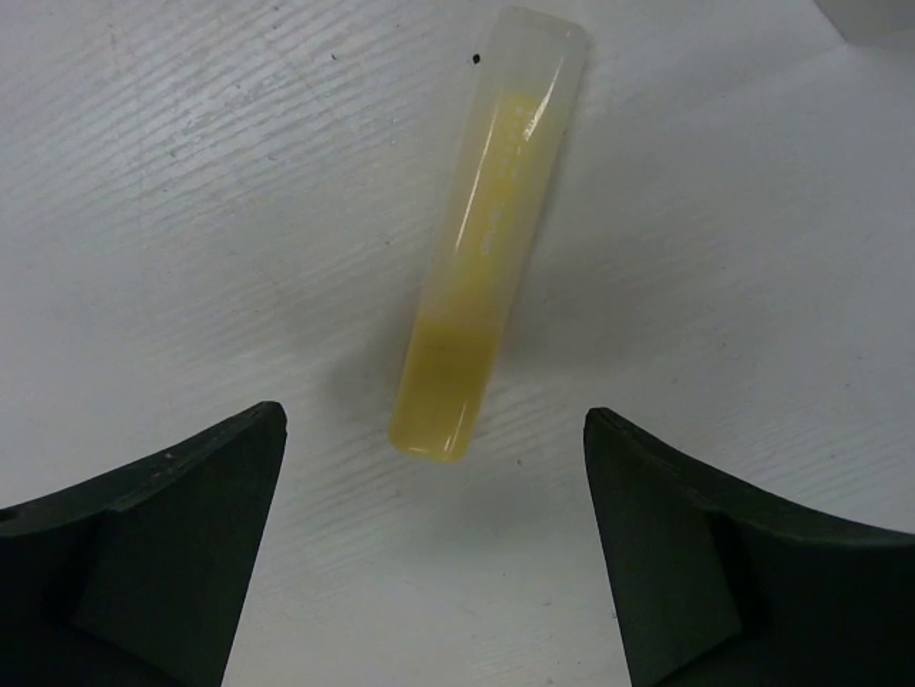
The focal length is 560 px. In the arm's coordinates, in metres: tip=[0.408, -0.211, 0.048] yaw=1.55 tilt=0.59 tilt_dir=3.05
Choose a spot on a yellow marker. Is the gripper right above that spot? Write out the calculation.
Yellow marker: pixel (486, 244)
Spot straight below the gripper: (431, 409)
Gap right in the picture: about 0.014 m
Gap up in the picture: about 0.045 m
Picture right, in the arm's axes = (cos(yaw), sin(yaw)) = (cos(1.55), sin(1.55)) = (0.021, 1.000)
Picture up, in the arm's axes = (-sin(yaw), cos(yaw)) = (-1.000, 0.021)
Move = gap right * picture right + gap up * picture up = 0.014 * (0.021, 1.000) + 0.045 * (-1.000, 0.021) = (-0.045, 0.015) m
Target = tip + move = (0.408, -0.211) + (-0.045, 0.015) = (0.363, -0.196) m
Length of the move = sqrt((-0.045)^2 + 0.015^2) = 0.047 m
Lined up (within 0.02 m)? 0.047 >= 0.02, so no
